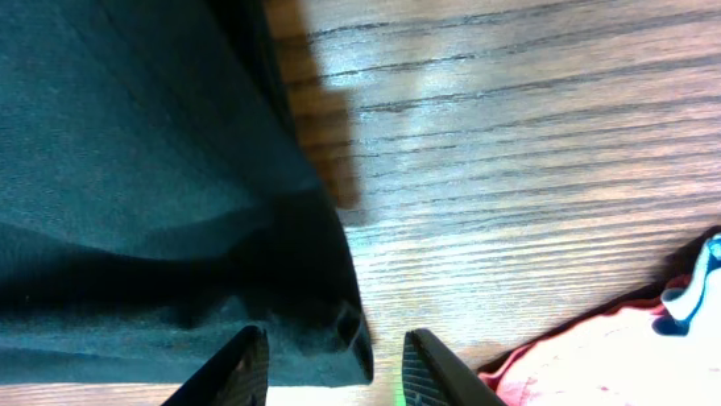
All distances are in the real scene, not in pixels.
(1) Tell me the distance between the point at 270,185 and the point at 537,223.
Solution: 3 inches
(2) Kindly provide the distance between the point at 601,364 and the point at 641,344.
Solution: 1 inch
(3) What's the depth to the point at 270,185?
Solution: 4 inches
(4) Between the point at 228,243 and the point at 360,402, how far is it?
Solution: 7 inches
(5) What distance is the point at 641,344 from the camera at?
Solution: 6 inches
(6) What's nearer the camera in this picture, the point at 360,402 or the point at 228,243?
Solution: the point at 228,243
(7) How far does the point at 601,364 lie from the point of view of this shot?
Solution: 7 inches
